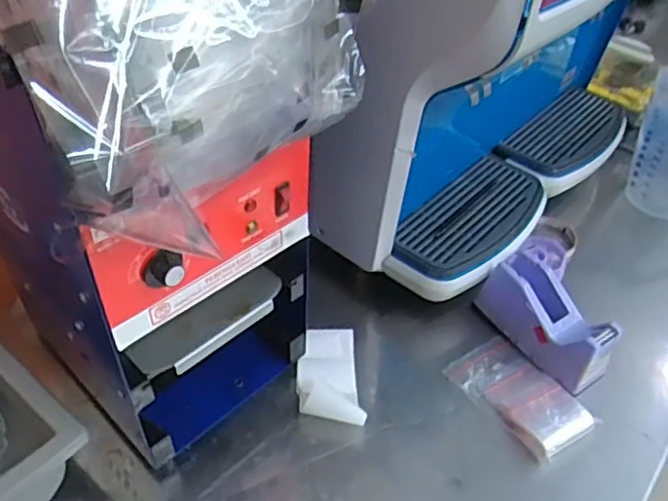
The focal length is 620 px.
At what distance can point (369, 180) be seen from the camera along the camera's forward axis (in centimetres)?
66.1

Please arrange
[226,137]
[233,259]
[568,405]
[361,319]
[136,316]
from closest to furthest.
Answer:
[226,137]
[136,316]
[233,259]
[568,405]
[361,319]

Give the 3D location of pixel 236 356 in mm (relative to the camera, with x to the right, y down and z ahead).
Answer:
(-106, 115, 667)

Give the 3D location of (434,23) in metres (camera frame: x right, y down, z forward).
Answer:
(0.082, -0.185, 0.501)

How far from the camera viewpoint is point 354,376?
69.9 cm

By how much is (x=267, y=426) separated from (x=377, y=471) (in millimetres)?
122

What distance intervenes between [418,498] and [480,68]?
40.7 centimetres

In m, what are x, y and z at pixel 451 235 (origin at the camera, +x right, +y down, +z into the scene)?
(0.143, -0.018, 0.747)

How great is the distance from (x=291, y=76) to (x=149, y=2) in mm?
90

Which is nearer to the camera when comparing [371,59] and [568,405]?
[371,59]

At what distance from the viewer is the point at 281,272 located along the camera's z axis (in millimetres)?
605

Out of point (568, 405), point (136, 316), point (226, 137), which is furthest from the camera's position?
point (568, 405)

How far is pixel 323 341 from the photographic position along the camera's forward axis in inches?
28.23

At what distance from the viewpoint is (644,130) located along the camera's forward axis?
1060 millimetres

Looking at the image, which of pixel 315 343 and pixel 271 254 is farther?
pixel 315 343

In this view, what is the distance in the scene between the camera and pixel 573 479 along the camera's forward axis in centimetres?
61.2

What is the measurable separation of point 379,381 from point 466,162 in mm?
329

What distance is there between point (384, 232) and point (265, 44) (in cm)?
39.6

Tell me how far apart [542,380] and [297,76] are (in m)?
0.49

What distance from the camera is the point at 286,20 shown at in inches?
12.91

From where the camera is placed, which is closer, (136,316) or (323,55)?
(323,55)

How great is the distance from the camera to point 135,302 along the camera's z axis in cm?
44.7

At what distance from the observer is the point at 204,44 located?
30.7cm
